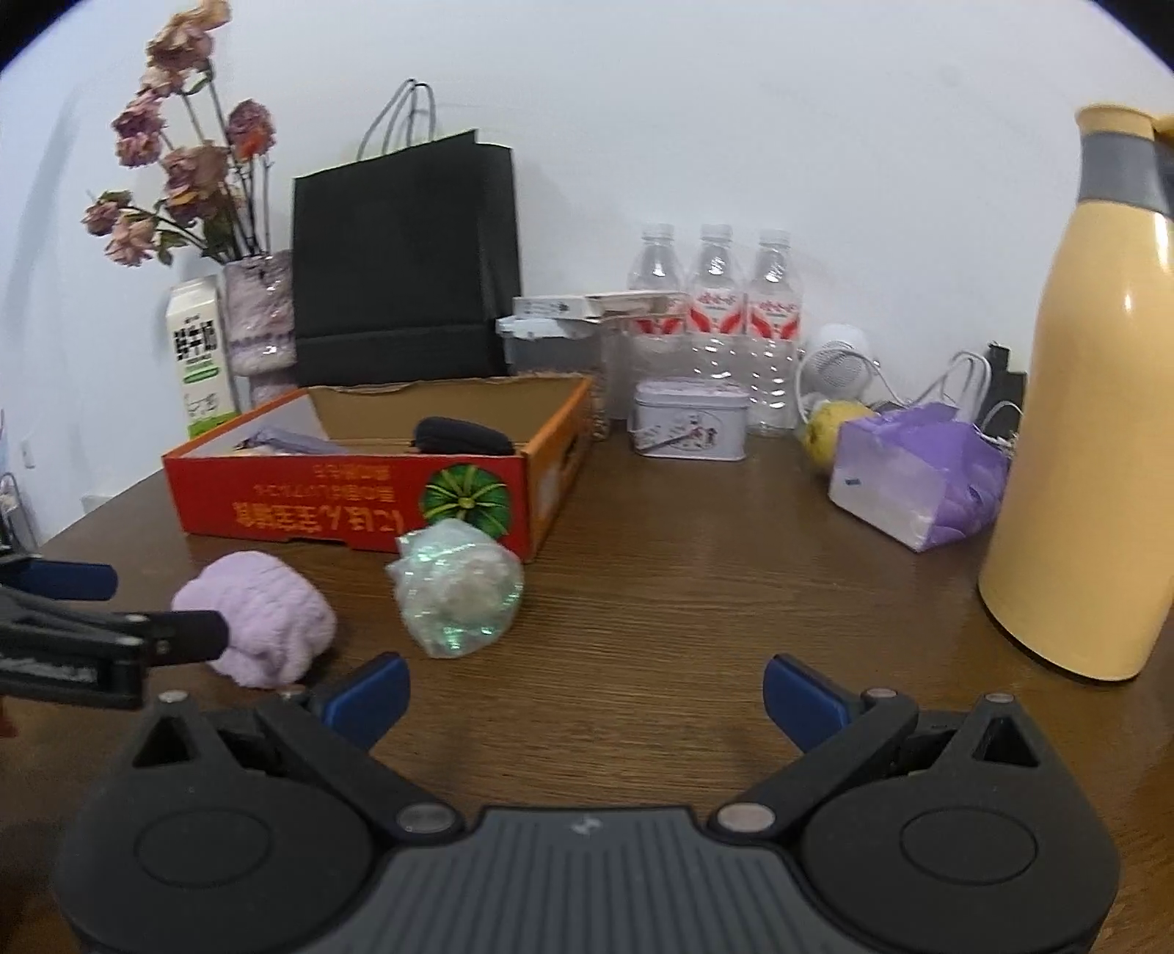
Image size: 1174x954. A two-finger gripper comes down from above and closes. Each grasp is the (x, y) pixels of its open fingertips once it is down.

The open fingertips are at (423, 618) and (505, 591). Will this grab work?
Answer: No

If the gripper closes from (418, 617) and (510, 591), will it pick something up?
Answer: No

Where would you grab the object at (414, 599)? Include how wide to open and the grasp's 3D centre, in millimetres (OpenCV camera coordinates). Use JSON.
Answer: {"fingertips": [[371, 611], [544, 575]], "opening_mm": 89, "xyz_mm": [-64, 32, 263]}

